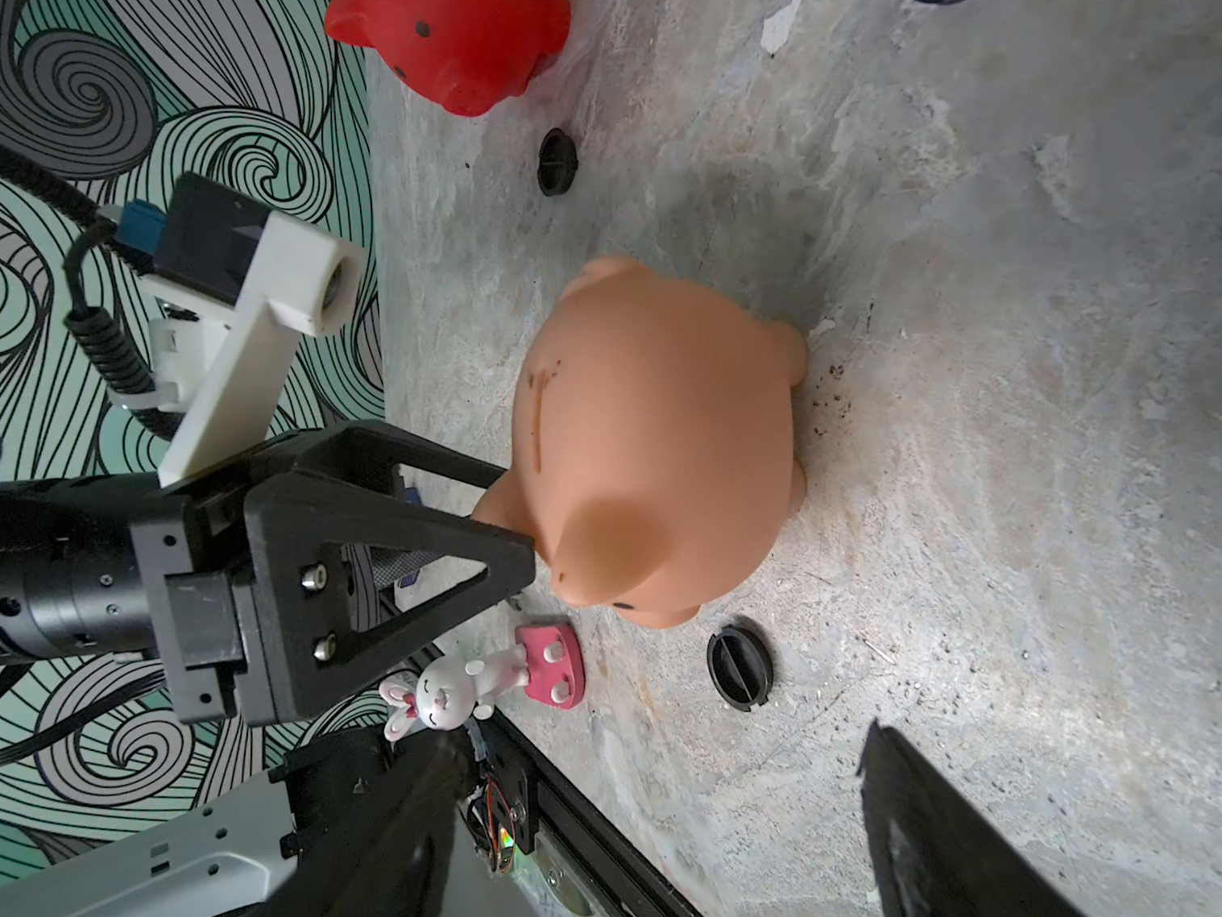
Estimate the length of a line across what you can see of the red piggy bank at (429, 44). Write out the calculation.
Actual size ≈ 11.6 cm
Edges: (353, 44), (563, 44)
Apparent size = 563 - 353 = 210 px
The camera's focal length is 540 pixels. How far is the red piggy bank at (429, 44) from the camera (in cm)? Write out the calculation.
Distance = focal length · actual size / apparent size = 540 · 11.6 / 210 = 29.8 cm
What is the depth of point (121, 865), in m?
0.335
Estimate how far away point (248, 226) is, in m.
0.165
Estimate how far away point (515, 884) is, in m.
0.443
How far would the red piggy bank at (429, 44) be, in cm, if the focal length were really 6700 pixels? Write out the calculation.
Distance = focal length · actual size / apparent size = 6700 · 11.6 / 210 = 370.1 cm
